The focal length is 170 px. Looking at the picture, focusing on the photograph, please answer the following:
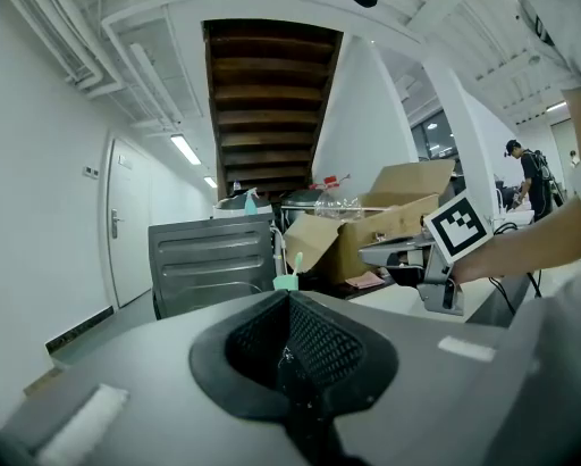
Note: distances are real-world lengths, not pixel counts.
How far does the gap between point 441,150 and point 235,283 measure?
5558 millimetres

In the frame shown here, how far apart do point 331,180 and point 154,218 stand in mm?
2755

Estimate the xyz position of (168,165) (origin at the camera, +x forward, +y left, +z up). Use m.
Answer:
(2.608, 2.288, 1.205)

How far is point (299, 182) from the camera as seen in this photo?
251.8 centimetres

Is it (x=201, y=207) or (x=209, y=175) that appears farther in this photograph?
(x=201, y=207)

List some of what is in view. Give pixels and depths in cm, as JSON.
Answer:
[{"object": "cup", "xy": [286, 282], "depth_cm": 45.6}]

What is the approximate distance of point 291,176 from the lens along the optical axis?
2362 mm

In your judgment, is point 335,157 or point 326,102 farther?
point 335,157

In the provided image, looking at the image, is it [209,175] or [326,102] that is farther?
[209,175]

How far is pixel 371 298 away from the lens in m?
0.48

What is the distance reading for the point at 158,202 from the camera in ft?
7.69

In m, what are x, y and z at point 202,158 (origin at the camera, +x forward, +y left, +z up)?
(3.235, 1.928, 1.585)

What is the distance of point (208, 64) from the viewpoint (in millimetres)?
937

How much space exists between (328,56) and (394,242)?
6.293 feet

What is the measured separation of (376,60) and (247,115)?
1326 mm

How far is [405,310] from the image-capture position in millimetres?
395

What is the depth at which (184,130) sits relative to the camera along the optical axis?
2165 millimetres

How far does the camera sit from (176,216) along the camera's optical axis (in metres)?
2.99
